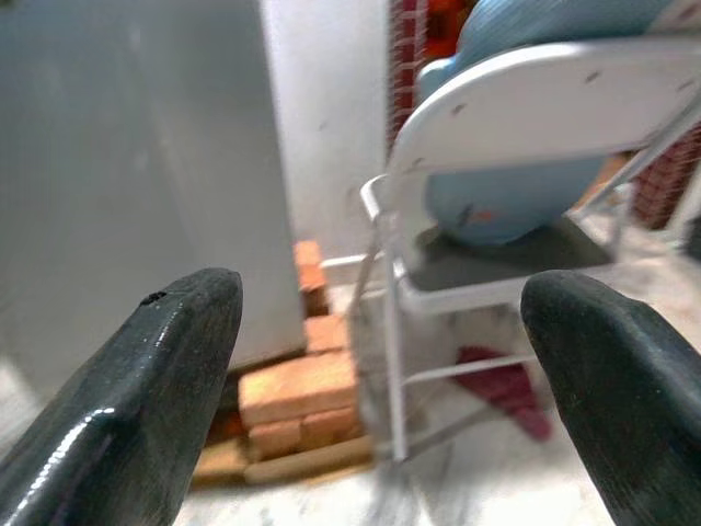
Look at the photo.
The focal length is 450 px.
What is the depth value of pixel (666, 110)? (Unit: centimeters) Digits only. 56.4
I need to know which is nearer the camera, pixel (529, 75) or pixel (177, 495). pixel (177, 495)
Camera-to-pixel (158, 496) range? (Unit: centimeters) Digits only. 6.4
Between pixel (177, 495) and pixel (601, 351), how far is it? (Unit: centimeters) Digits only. 7.3
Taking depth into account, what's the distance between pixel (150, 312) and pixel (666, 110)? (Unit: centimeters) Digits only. 69.2
